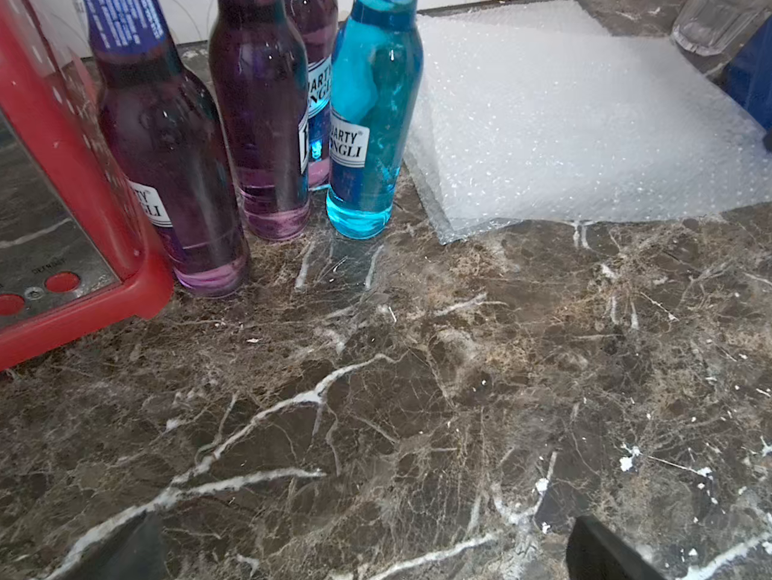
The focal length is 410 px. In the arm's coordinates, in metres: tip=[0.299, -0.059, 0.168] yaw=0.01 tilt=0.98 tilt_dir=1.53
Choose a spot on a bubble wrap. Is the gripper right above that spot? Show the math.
Bubble wrap: at (569, 122)
Where the gripper would land: (342, 544)
Error right in the image ≈ 0.223 m
Error up in the image ≈ 0.354 m
Image right, in the arm's axes = (cos(yaw), sin(yaw)) = (cos(0.01), sin(0.01)) = (1.000, 0.010)
Image up, in the arm's axes = (-sin(yaw), cos(yaw)) = (-0.010, 1.000)
Move = error right * image right + error up * image up = 0.223 * (1.000, 0.010) + 0.354 * (-0.010, 1.000) = (0.219, 0.356) m
Target = tip + move = (0.299, -0.059) + (0.219, 0.356) = (0.518, 0.297) m
Length of the move = sqrt(0.219^2 + 0.356^2) = 0.418 m
Lined up (within 0.02 m)? 0.418 >= 0.02, so no
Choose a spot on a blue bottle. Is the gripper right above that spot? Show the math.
Blue bottle: at (379, 44)
Where the gripper would land: (342, 544)
Error right in the image ≈ 0.009 m
Error up in the image ≈ 0.212 m
Image right, in the arm's axes = (cos(yaw), sin(yaw)) = (cos(0.01), sin(0.01)) = (1.000, 0.010)
Image up, in the arm's axes = (-sin(yaw), cos(yaw)) = (-0.010, 1.000)
Move = error right * image right + error up * image up = 0.009 * (1.000, 0.010) + 0.212 * (-0.010, 1.000) = (0.007, 0.212) m
Target = tip + move = (0.299, -0.059) + (0.007, 0.212) = (0.306, 0.153) m
Length of the move = sqrt(0.007^2 + 0.212^2) = 0.212 m
Lined up (within 0.02 m)? 0.212 >= 0.02, so no
